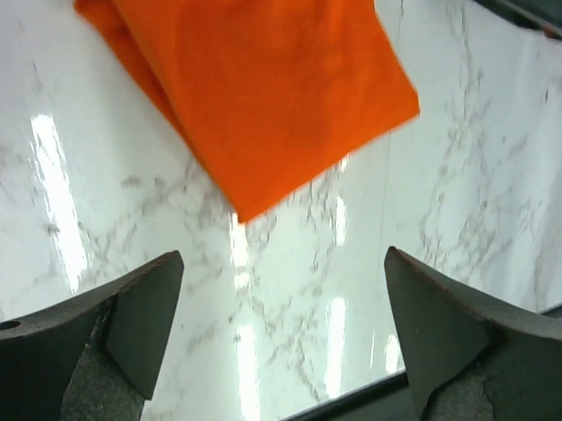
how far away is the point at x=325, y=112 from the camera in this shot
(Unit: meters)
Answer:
Around 0.27 m
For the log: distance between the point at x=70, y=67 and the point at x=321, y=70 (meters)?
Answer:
Around 0.17 m
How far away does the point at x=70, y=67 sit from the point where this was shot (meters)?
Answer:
Around 0.23 m
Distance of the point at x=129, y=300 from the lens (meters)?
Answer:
Around 0.10 m
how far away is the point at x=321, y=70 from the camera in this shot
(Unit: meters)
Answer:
Around 0.26 m
